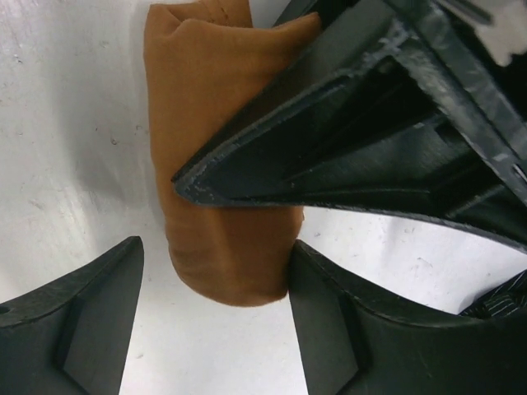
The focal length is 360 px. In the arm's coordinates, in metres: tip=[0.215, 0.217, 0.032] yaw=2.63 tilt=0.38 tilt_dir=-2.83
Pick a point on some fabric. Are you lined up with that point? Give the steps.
Fabric: pixel (213, 59)
Spot straight below the gripper: (212, 240)
Offset right in the image: about -0.002 m
Offset up in the image: about 0.076 m
Image right, in the arm's axes = (cos(yaw), sin(yaw)) = (cos(2.63), sin(2.63)) = (-0.872, 0.490)
Image up, in the arm's axes = (-sin(yaw), cos(yaw)) = (-0.490, -0.872)
Move = offset right * image right + offset up * image up = -0.002 * (-0.872, 0.490) + 0.076 * (-0.490, -0.872) = (-0.035, -0.067) m
Target = tip + move = (0.215, 0.217) + (-0.035, -0.067) = (0.180, 0.150) m
Distance to move = sqrt((-0.035)^2 + (-0.067)^2) = 0.076 m
Lined up (within 0.02 m)? 0.076 >= 0.02, so no
